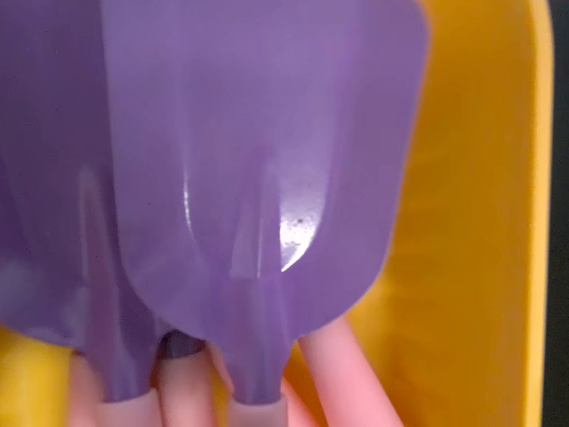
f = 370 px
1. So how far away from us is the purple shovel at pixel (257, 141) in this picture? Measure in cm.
9.3 centimetres
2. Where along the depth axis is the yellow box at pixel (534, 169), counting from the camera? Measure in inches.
4.0 inches
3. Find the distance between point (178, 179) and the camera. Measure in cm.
9.0 centimetres
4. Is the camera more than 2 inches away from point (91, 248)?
Yes
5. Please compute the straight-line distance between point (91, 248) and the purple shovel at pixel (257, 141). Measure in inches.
2.1 inches
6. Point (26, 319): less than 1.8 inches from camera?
No
